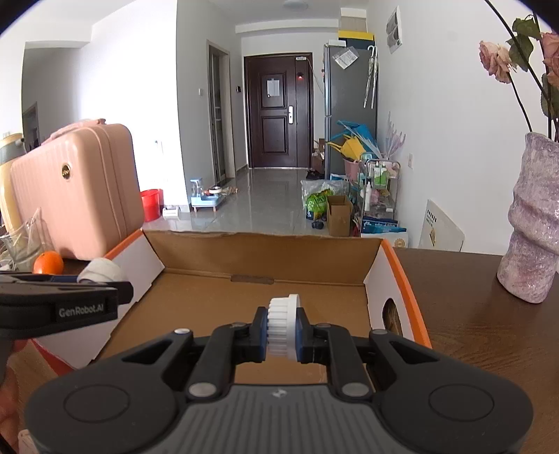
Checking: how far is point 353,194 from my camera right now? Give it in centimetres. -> 221.2 cm
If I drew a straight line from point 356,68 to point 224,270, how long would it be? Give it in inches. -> 109.2 in
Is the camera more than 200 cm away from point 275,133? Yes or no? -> yes
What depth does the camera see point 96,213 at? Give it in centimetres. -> 33.5 cm
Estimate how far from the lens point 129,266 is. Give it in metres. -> 0.299 m
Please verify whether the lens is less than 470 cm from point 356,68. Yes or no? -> yes
